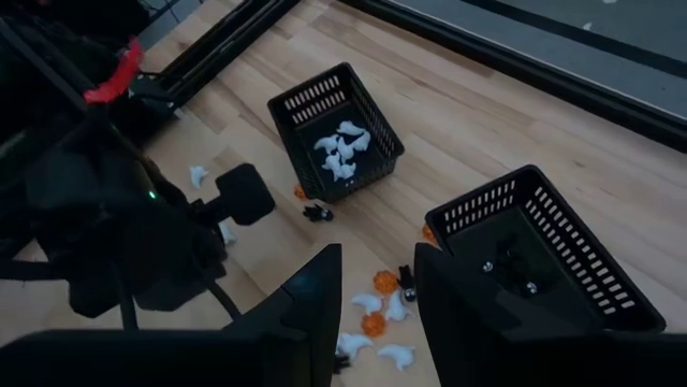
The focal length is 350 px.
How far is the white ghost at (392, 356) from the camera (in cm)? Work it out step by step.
Physical span ≈ 3.4 cm
Opposite edges: (378, 355), (414, 359)
Span in pixels = √((414 - 378)² + (359 - 355)²) = 36 px
Depth = focal length × physical span / span in pixels = 350 × 3.4 / 36 = 33.1 cm
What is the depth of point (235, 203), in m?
0.313
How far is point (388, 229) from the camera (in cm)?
38.4
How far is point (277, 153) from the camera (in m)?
0.466
